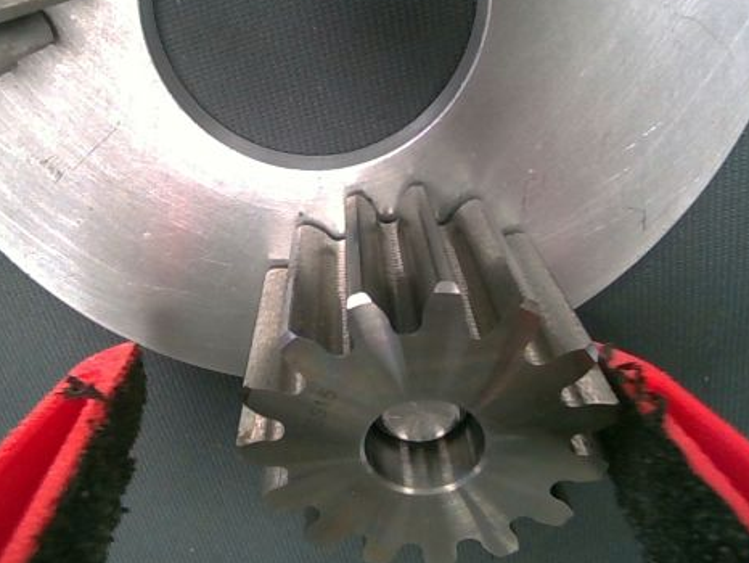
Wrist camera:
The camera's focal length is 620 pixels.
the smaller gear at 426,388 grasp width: 1.8 inches.
